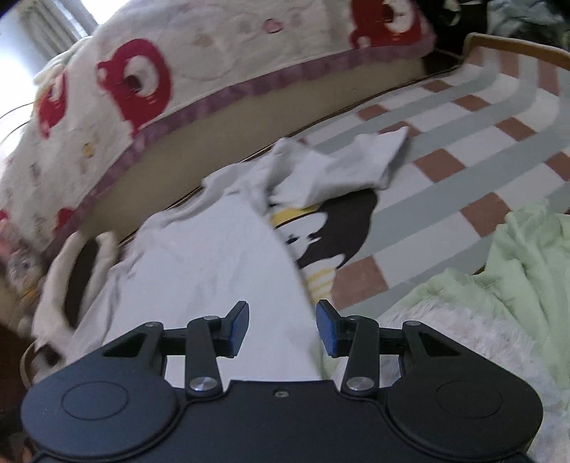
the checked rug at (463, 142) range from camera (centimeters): 36.9
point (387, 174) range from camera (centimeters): 39.7
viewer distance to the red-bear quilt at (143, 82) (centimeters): 48.9
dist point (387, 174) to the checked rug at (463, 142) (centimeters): 17.5
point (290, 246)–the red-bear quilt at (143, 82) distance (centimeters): 54.0
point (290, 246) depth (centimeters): 41.2
